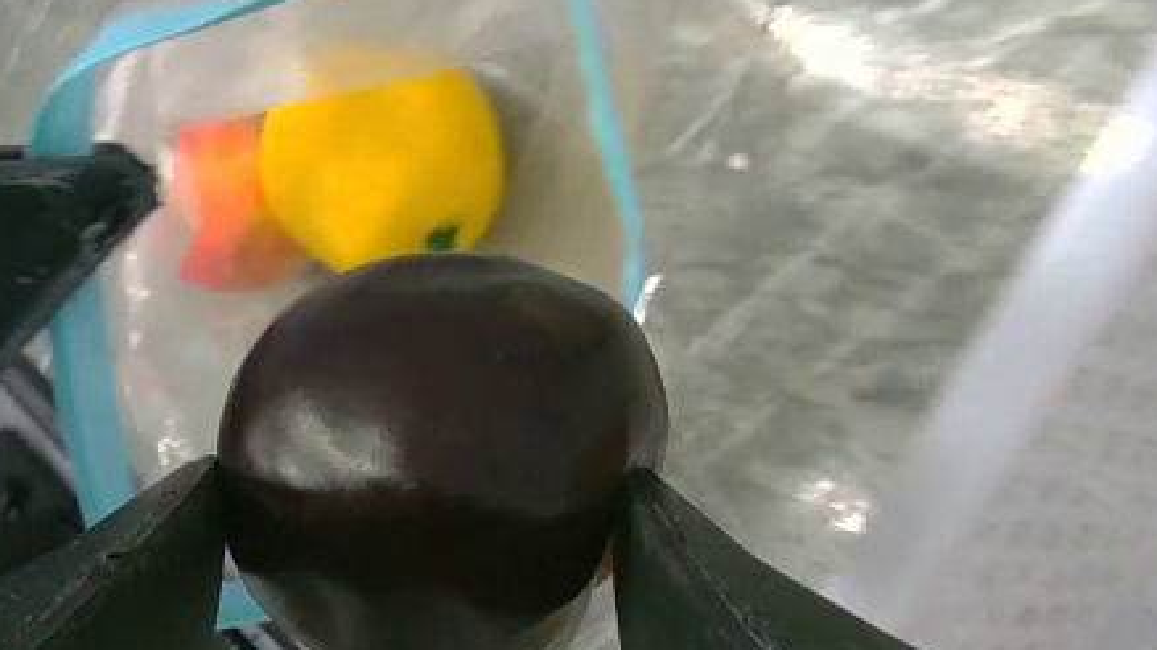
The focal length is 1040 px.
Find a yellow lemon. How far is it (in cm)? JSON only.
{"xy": [376, 173], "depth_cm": 31.6}
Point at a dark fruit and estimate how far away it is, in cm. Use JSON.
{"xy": [442, 418], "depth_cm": 12.9}
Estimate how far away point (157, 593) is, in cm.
10.9
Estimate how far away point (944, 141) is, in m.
0.27
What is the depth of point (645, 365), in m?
0.14
